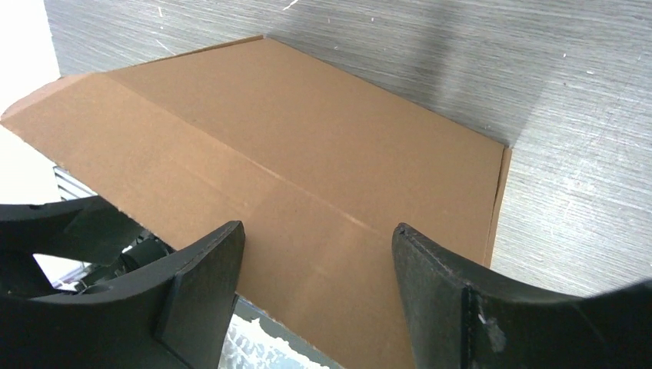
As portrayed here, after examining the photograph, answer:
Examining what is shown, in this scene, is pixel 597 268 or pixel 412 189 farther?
pixel 597 268

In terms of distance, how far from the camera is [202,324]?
0.327ft

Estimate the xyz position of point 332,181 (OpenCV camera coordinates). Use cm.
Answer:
(0.6, -0.4, 18.6)

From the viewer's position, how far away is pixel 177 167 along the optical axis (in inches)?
6.90

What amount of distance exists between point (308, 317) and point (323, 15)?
0.279 meters

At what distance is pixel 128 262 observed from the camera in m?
0.528

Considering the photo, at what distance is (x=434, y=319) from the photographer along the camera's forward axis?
0.095 metres

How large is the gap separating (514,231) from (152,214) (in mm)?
304

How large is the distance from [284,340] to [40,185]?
0.581m

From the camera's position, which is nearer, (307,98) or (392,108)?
(307,98)

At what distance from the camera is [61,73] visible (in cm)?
54.0

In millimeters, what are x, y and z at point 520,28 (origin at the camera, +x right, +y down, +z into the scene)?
(150, -121, 249)

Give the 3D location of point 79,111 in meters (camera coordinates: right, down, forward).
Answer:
(-0.141, -0.045, 0.191)

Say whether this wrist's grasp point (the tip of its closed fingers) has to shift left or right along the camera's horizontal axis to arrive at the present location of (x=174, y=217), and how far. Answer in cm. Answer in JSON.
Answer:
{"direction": "left", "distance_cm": 6.8}

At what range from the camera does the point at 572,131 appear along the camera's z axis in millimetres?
259

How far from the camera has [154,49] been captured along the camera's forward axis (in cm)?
42.7

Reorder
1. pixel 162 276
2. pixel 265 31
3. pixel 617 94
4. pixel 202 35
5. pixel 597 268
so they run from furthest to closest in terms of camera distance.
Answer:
1. pixel 202 35
2. pixel 265 31
3. pixel 597 268
4. pixel 617 94
5. pixel 162 276

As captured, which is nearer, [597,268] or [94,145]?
[94,145]

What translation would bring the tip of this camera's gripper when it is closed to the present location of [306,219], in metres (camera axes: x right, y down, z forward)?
(-0.005, -0.003, 0.015)

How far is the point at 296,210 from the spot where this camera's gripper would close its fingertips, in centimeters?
2.1

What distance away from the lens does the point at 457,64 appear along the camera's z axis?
277mm

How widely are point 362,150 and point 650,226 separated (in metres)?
0.243

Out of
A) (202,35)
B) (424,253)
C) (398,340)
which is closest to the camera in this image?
(424,253)

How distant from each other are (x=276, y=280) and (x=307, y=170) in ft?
0.222

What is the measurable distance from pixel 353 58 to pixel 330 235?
0.705 feet

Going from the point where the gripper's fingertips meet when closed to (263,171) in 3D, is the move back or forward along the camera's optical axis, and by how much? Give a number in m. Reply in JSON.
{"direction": "forward", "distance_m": 0.029}

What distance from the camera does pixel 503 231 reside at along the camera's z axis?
0.315m
